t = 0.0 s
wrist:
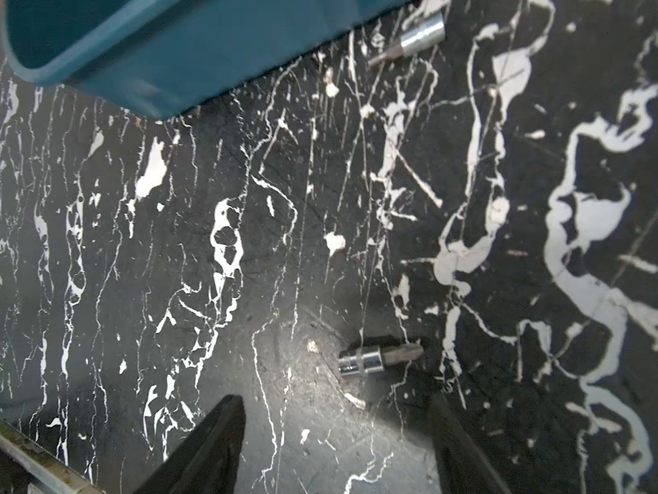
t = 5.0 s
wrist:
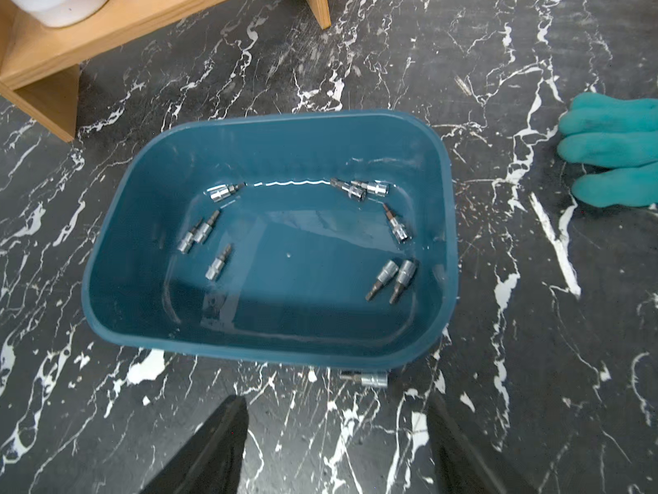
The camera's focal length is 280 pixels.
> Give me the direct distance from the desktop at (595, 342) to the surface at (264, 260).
25.0 cm
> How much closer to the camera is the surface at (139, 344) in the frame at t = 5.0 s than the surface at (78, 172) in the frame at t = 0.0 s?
6.9 cm
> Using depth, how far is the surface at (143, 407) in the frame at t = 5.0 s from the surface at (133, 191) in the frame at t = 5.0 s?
16.0 cm
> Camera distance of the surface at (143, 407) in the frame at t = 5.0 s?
22.2 cm
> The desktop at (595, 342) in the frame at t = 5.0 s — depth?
17.9 cm
